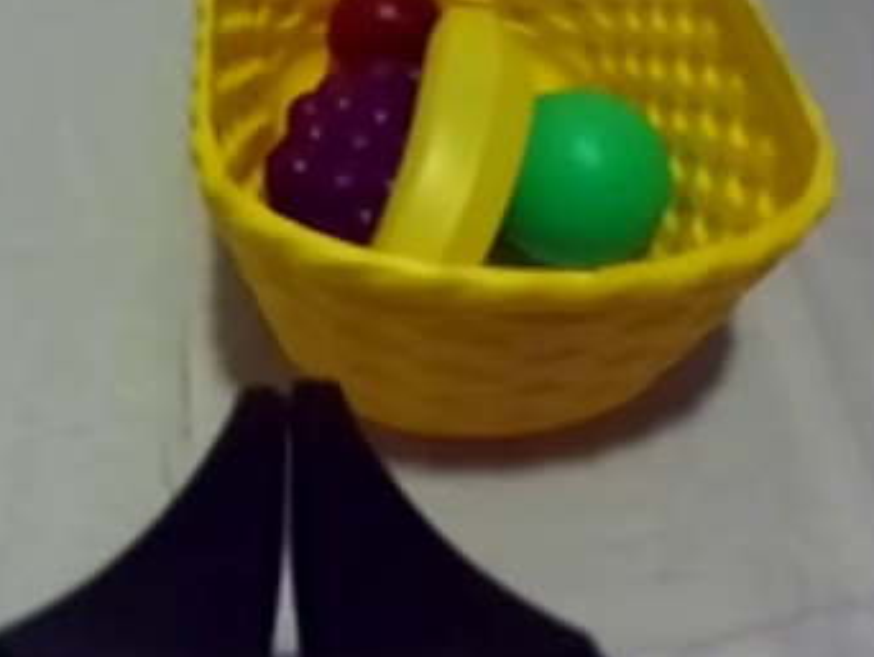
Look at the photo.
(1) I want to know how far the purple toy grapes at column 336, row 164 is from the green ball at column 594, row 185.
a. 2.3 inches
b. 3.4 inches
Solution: b. 3.4 inches
